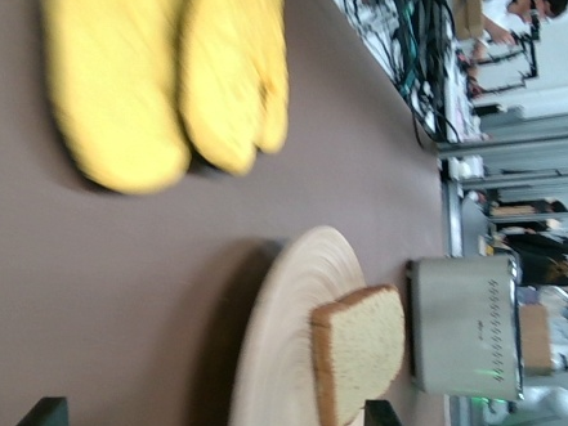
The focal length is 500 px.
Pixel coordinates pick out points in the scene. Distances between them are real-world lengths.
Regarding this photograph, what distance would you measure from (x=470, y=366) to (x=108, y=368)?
77.3cm

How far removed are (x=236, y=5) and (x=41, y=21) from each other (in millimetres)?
123

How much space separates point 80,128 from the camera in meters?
0.207

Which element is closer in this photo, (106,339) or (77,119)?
(77,119)

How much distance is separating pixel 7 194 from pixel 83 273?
51mm

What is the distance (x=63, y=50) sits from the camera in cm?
20.2

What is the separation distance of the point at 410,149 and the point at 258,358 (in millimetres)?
863

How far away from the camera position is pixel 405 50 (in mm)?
1053

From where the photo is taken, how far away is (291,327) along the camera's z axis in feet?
1.251

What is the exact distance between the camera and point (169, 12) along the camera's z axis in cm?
26.3

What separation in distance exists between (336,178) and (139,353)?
1.230ft

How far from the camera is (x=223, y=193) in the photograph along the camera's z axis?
0.344 metres

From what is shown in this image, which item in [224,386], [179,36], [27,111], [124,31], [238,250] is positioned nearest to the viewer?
[27,111]

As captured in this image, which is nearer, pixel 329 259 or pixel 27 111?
pixel 27 111

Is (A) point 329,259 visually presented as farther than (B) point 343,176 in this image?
No

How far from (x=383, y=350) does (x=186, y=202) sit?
12.27 inches

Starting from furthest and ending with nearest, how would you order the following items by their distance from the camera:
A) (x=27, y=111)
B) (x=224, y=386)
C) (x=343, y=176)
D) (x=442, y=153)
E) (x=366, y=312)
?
(x=442, y=153)
(x=343, y=176)
(x=366, y=312)
(x=224, y=386)
(x=27, y=111)

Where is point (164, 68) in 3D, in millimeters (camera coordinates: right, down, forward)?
(-63, -75, 257)

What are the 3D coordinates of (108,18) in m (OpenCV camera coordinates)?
(-0.080, -0.089, 0.223)

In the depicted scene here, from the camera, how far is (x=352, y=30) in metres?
0.701

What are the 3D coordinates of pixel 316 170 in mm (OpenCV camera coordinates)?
(33, -44, 525)

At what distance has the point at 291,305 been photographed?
0.376 metres

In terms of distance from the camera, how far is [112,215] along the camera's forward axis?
0.242 meters
